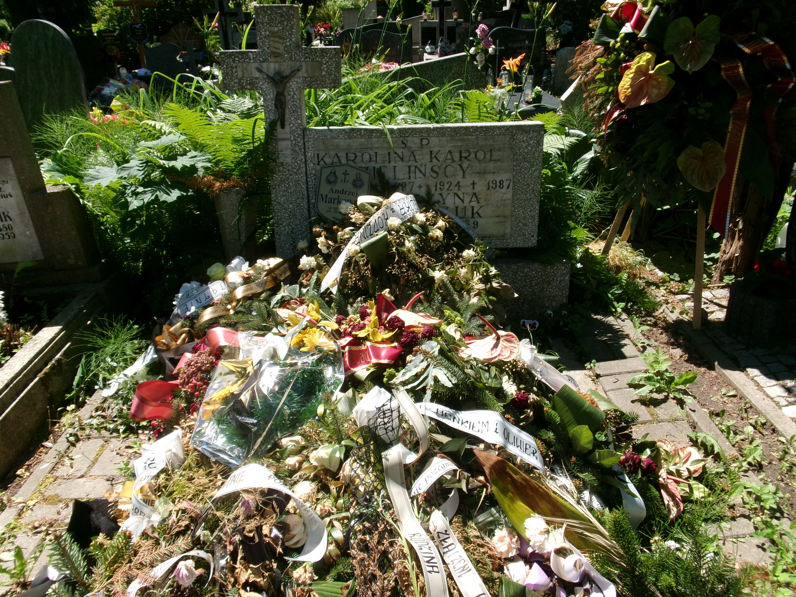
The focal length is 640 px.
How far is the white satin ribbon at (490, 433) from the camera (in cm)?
175.0
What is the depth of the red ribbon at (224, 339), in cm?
230.0
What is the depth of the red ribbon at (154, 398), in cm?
205.1
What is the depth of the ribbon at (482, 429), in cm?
175.0
